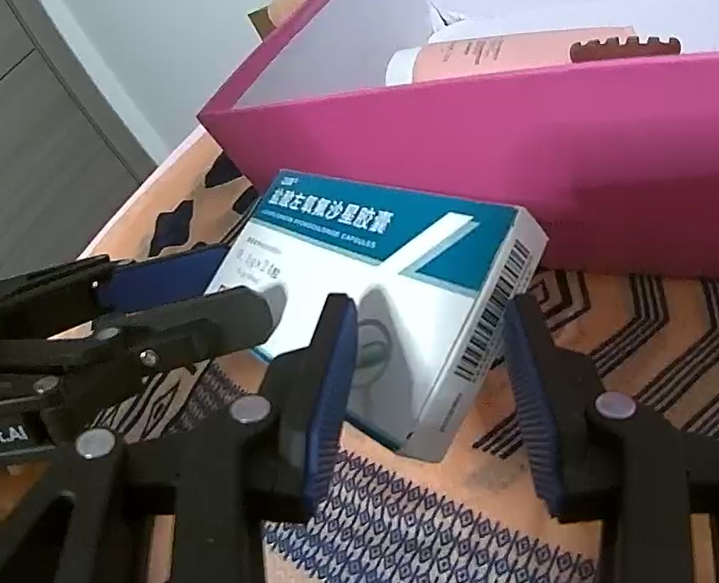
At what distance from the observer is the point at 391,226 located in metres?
0.15

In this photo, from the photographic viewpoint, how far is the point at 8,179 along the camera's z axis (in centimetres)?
115.6

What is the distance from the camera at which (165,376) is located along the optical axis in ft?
1.03

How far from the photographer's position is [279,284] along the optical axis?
0.17 meters

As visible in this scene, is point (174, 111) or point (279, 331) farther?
point (174, 111)

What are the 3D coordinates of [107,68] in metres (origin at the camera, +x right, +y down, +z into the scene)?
(-0.739, -0.584, 1.257)

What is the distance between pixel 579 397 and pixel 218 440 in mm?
60

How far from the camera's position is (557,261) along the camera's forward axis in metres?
0.21

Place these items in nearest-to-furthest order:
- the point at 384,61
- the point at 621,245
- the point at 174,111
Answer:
the point at 621,245, the point at 384,61, the point at 174,111

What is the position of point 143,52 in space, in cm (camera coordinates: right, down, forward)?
(-51.3, -51.5, 102.9)

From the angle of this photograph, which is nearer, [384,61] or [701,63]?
[701,63]

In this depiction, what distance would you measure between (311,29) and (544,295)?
22.9 centimetres

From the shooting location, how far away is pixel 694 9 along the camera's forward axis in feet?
0.82

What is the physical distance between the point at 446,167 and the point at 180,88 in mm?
1049

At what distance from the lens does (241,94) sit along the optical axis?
0.928ft

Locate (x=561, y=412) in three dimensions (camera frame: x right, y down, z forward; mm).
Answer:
(32, 21, 81)

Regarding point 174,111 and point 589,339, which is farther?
point 174,111

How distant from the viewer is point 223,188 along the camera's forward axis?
0.44 m

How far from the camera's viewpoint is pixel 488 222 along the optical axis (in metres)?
0.12

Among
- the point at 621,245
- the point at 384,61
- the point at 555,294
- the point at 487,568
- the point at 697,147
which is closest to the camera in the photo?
the point at 697,147

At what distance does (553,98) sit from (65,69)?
1470 mm

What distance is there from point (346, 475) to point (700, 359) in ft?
0.47

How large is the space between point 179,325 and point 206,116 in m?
0.15
